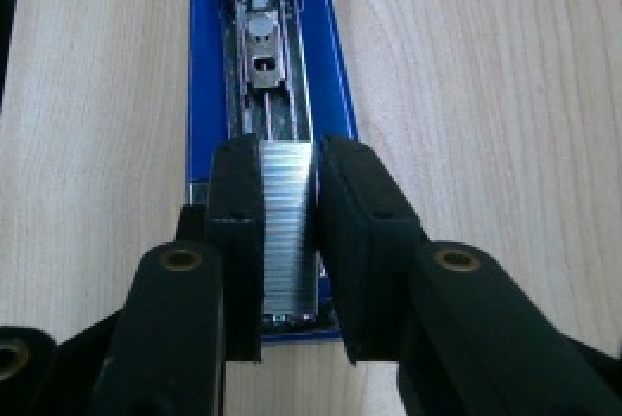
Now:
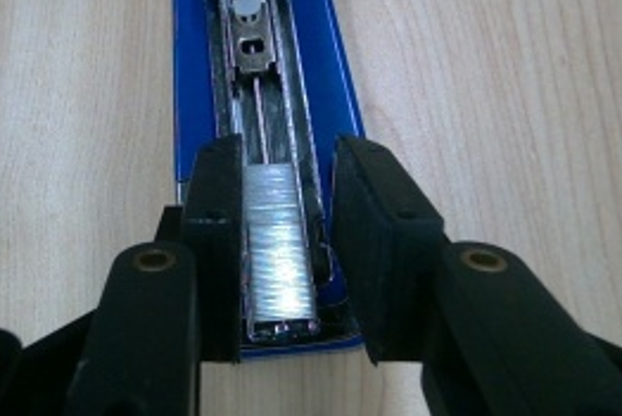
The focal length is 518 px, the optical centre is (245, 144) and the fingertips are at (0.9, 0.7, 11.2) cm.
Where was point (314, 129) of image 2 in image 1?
[315, 141]
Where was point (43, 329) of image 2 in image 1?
[60, 315]
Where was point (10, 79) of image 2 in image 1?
[34, 78]
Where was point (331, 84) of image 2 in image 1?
[332, 100]
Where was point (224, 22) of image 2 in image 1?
[239, 40]
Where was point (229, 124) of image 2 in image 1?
[240, 132]
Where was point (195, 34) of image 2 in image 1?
[211, 49]
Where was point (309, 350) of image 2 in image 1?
[301, 341]
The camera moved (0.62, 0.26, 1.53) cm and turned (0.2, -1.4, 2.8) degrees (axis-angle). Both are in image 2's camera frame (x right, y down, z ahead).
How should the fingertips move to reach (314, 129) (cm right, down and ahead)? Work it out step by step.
Match in image 1: (315, 141)
Lens distortion: small
Without the rotation = (315, 141) rotated by (-0.2, 1.4, -2.8) degrees = (328, 139)
Parallax in x = 328 − 314 = 14 px
Pixels from centre = 328 − 245 = 83 px
Depth = (focal length × move right − pixels from centre × move ahead) / parallax = (518 × 0.62 − 83 × 1.53) / 14 = (321.16 − 126.99) / 14 = 194.17 / 14 = 13.9 cm
Right of the camera = (x − centre x) × depth / focal length = (314 − 245) × 13.9 / 518 = 1.9 cm
Down from the camera = (y − centre y) × depth / focal length = (129 − 144) × 13.9 / 518 = -0.4 cm
Offset = (right, down, depth) − fingertips = (1.9, -0.4, 13.9) − (0.9, 0.7, 11.2) = (1.0, -1.1, 2.7) cm
Is that point where the fingertips would close? no
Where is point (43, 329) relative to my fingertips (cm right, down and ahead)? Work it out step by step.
Match in image 1: (60, 315)
Lens distortion: small
Without the rotation = (60, 315) rotated by (-0.2, 1.4, -2.8) degrees = (82, 324)
Parallax in x = 82 − 43 = 39 px
Pixels from centre = 82 − 245 = -163 px
Depth = (focal length × move right − pixels from centre × move ahead) / parallax = (518 × 0.62 − (-163) × 1.53) / 39 = (321.16 − (-249.39)) / 39 = 570.55 / 39 = 14.6 cm
Right of the camera = (x − centre x) × depth / focal length = (43 − 245) × 14.6 / 518 = -5.7 cm
Down from the camera = (y − centre y) × depth / focal length = (329 − 144) × 14.6 / 518 = 5.2 cm
Offset = (right, down, depth) − fingertips = (-5.7, 5.2, 14.6) − (0.9, 0.7, 11.2) = (-6.6, 4.5, 3.4) cm
Is that point where the fingertips would close? no
